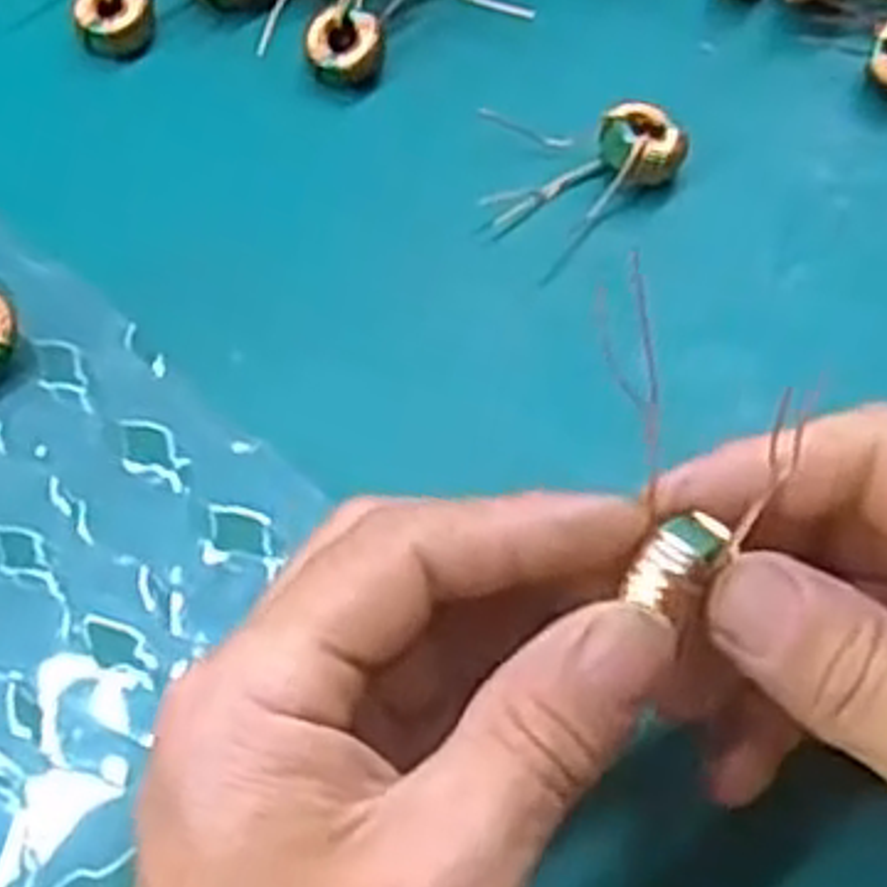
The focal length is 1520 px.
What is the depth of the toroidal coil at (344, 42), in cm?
42.6
